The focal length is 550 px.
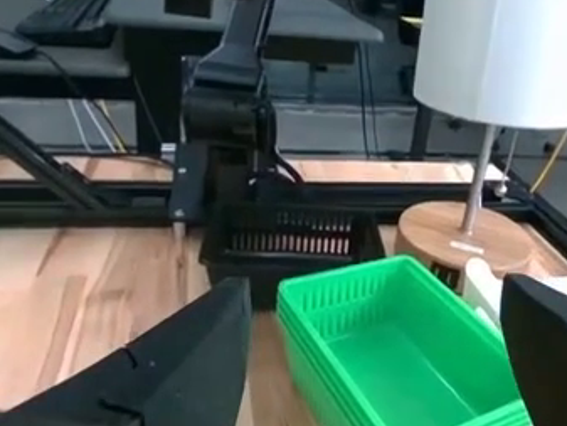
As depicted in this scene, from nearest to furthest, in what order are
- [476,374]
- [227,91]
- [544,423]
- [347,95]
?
[544,423]
[476,374]
[227,91]
[347,95]

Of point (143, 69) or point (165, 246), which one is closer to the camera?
point (165, 246)

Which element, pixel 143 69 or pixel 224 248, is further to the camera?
pixel 143 69

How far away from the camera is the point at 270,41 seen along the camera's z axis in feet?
3.00

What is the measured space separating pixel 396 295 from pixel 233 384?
372 millimetres

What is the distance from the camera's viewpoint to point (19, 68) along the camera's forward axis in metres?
0.84

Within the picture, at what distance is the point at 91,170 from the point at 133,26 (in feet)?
1.01

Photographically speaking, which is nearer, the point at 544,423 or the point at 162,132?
the point at 544,423

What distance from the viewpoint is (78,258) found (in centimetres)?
51.9

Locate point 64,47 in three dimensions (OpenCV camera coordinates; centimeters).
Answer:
(-36.5, -27.8, 94.2)

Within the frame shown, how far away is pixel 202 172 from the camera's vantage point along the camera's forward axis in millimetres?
582

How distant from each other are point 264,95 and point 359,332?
0.828 ft

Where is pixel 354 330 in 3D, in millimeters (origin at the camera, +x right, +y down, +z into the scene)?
(59, 96, 442)

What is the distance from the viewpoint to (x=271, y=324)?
1.486ft

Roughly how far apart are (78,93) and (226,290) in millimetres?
871

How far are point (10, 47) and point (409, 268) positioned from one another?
0.73 metres

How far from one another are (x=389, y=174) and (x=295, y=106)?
284.8cm

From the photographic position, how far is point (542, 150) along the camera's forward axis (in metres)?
3.13

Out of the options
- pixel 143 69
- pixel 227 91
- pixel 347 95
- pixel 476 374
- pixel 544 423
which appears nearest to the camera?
pixel 544 423

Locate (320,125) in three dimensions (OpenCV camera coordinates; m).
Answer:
(0.232, -0.530, 3.278)

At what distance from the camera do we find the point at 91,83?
88.3 cm

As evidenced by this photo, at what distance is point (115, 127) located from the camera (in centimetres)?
91.9

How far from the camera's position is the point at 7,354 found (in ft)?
1.34
